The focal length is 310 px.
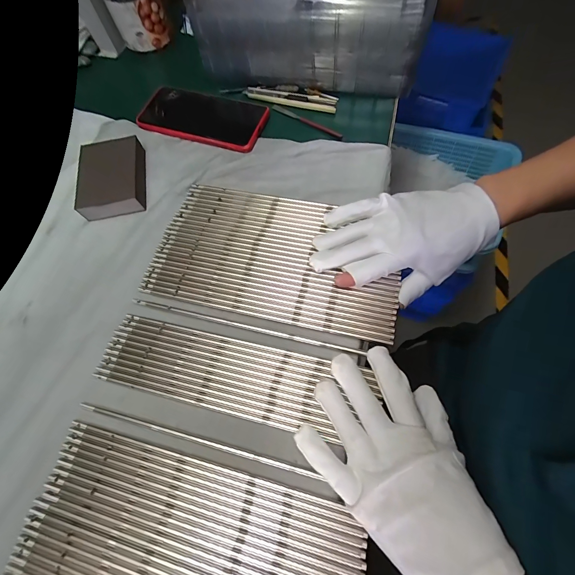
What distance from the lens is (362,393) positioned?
25.2 cm

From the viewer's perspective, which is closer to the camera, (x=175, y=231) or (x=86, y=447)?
(x=86, y=447)

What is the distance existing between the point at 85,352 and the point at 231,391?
5.84 inches

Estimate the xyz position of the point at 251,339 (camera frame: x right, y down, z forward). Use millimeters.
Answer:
(-34, 49, 293)

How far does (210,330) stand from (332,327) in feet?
0.382

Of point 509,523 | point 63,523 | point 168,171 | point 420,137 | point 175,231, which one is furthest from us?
point 420,137

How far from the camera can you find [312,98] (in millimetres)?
406

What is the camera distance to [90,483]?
0.829 feet

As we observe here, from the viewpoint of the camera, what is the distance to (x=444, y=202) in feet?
0.954

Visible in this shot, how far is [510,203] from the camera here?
283 mm

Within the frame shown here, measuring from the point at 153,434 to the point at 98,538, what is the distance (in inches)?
3.07

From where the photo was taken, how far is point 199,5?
1.184 ft

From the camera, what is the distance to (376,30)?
340 mm

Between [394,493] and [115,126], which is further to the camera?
[115,126]

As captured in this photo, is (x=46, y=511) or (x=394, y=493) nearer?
(x=394, y=493)

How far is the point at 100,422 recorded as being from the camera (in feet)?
0.894

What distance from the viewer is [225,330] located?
0.298 m

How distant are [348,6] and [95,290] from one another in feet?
1.356

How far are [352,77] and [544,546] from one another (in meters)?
0.468

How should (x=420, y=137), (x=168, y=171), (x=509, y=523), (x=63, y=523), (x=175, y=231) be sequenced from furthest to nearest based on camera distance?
1. (x=420, y=137)
2. (x=168, y=171)
3. (x=175, y=231)
4. (x=63, y=523)
5. (x=509, y=523)

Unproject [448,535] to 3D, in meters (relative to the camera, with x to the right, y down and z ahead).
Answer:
(0.098, 0.150, 0.188)

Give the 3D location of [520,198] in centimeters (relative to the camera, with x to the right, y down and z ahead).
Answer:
(21.2, -8.1, 28.2)

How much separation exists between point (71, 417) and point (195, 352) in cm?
11.9
